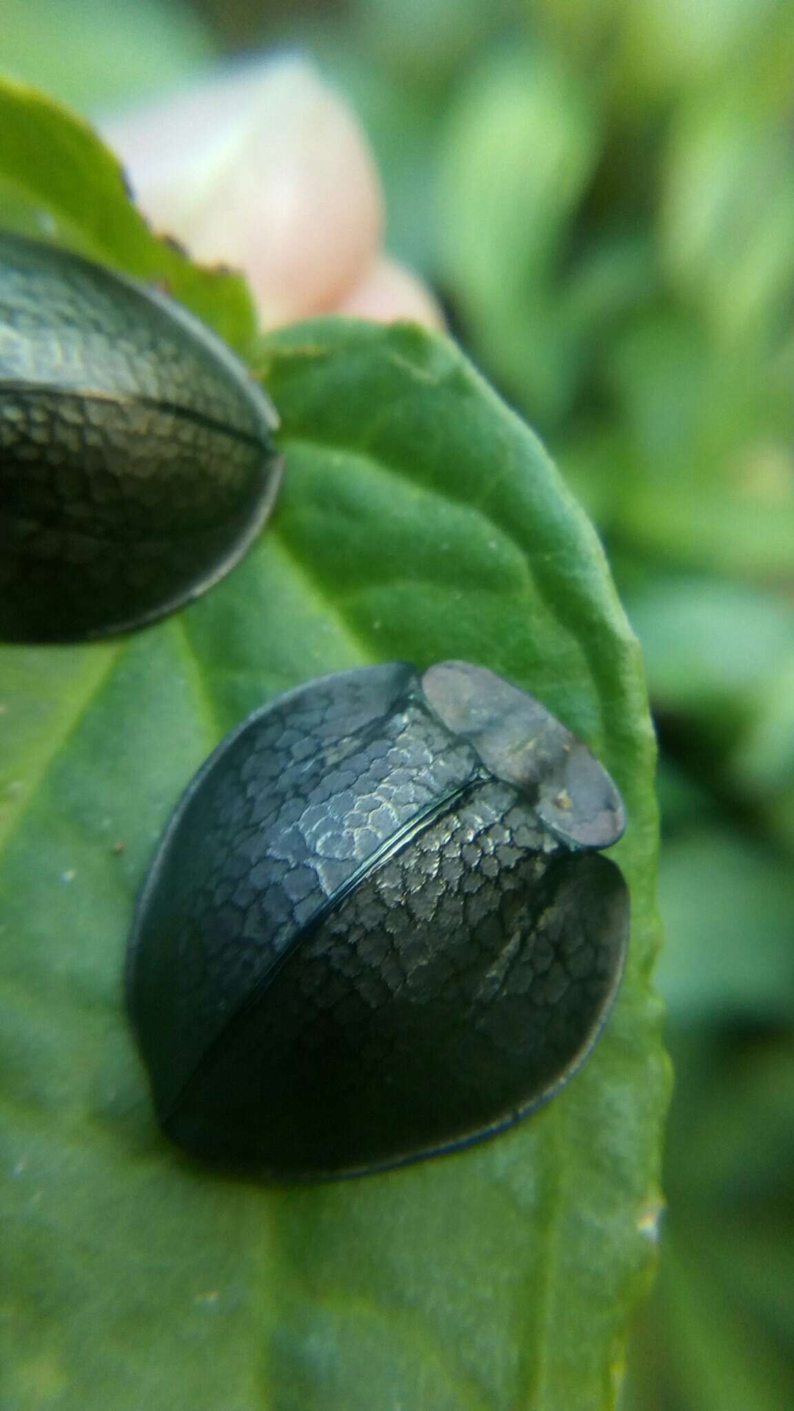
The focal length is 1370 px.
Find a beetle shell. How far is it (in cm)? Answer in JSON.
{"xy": [378, 924], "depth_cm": 3.3}
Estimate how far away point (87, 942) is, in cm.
3.4
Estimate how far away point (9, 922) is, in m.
0.034
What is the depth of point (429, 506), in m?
0.035
